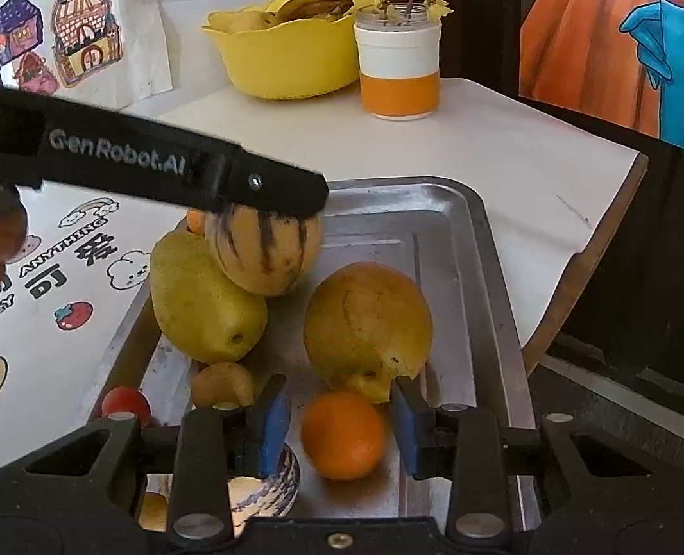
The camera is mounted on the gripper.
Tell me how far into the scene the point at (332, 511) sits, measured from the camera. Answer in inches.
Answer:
6.6 in
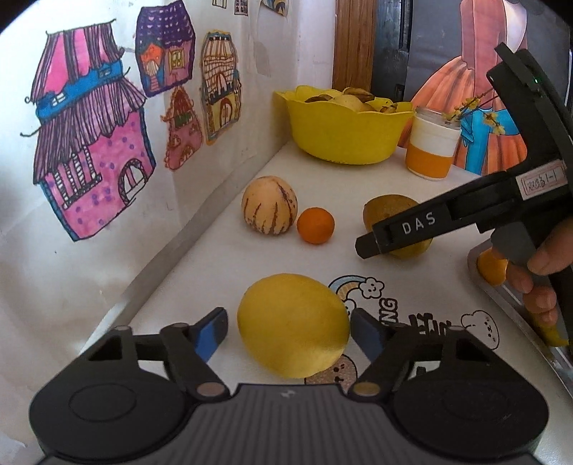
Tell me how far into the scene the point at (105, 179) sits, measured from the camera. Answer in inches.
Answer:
4.5 in
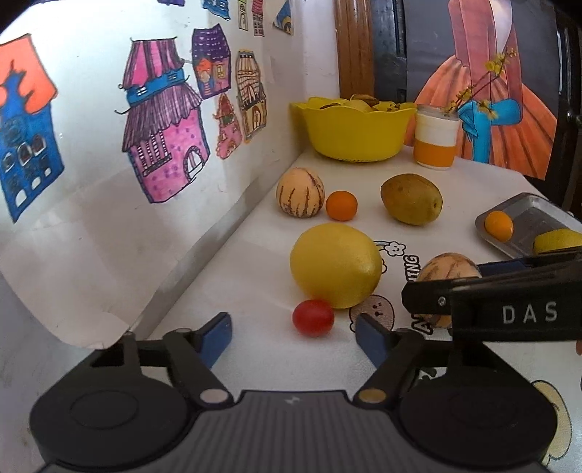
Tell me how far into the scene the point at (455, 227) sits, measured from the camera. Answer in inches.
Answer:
10.2 in
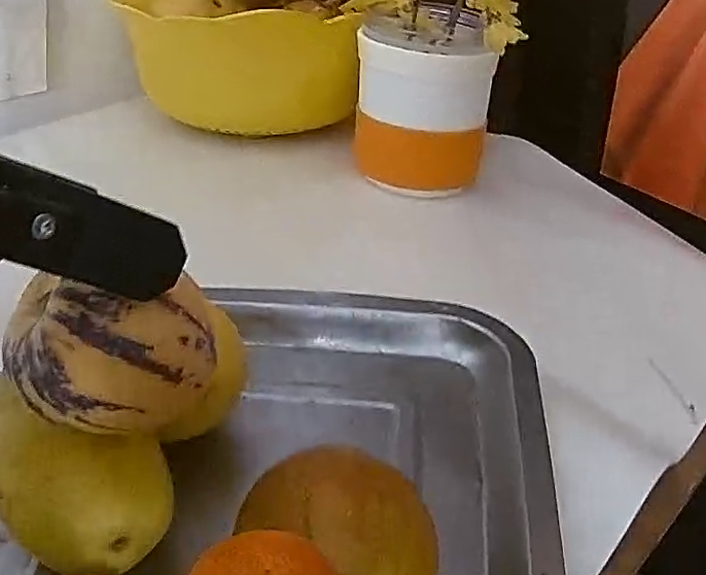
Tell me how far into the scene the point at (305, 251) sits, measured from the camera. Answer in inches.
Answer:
15.6 in
